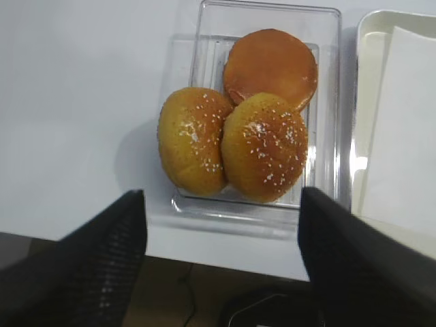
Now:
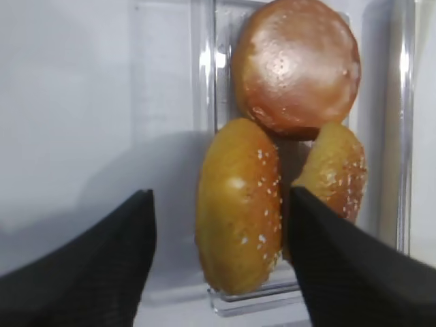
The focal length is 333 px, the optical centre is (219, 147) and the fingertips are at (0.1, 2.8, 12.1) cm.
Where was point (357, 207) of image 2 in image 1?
[279, 145]
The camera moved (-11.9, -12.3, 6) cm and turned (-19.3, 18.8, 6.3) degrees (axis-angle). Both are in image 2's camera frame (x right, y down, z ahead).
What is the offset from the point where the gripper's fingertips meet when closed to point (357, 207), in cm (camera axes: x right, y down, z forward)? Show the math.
Same point in image 1: (279, 145)
Lens distortion: small
Without the rotation = (279, 145) rotated by (19.3, -18.8, -6.3) degrees = (161, 27)
Disparity in x = 161 − 357 = -196 px
Pixels from centre = 161 − 219 = -58 px
Depth = (focal length × move right − pixels from centre × move ahead) ÷ disparity = (333 × (-11.9) − (-58) × 6) ÷ (-196) = (-3962.7 − (-348)) ÷ (-196) = -3614.7 ÷ (-196) = 18.4 cm
Right of the camera = (x − centre x) × depth ÷ focal length = (357 − 219) × 18.4 ÷ 333 = 7.6 cm
Down from the camera = (y − centre y) × depth ÷ focal length = (207 − 147) × 18.4 ÷ 333 = 3.3 cm
From the fingertips = (right, down, depth) − fingertips = (7.6, 3.3, 18.4) − (0.1, 2.8, 12.1) = (7.5, 0.5, 6.3) cm
Would the fingertips close on that exact spot? no
